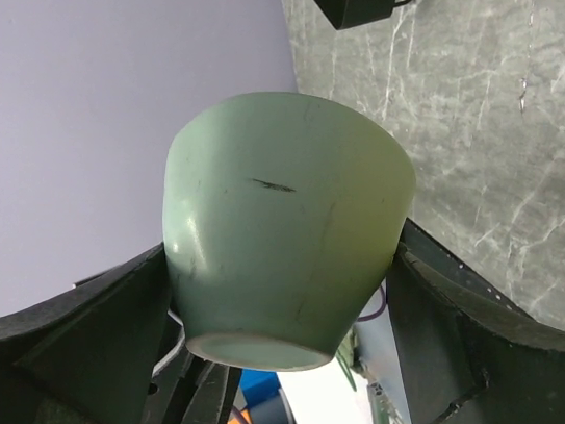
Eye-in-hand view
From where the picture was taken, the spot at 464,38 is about 309 mm away.
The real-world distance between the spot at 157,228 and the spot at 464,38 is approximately 677 mm.
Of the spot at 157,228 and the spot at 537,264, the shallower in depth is the spot at 537,264.
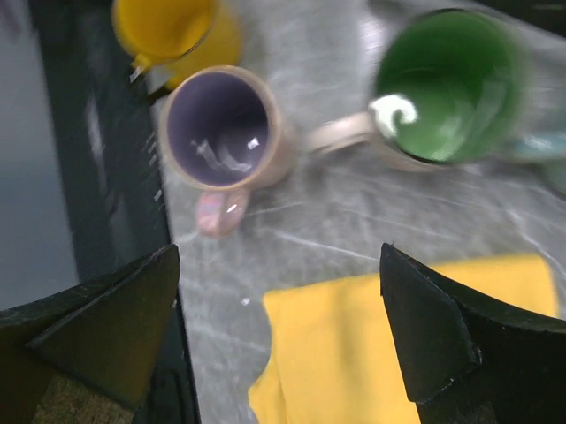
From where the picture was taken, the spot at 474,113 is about 274 mm away.
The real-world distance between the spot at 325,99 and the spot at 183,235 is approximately 208 mm.
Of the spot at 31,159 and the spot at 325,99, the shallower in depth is the spot at 325,99.
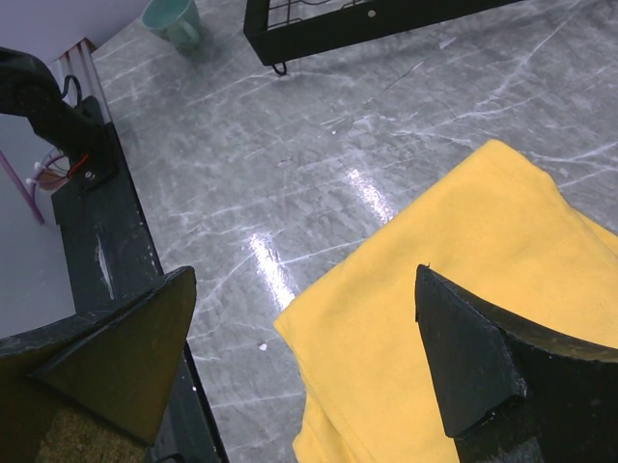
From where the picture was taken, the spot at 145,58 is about 637 mm away.
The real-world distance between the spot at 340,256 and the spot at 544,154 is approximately 208 mm.
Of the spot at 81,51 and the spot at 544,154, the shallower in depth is the spot at 544,154.
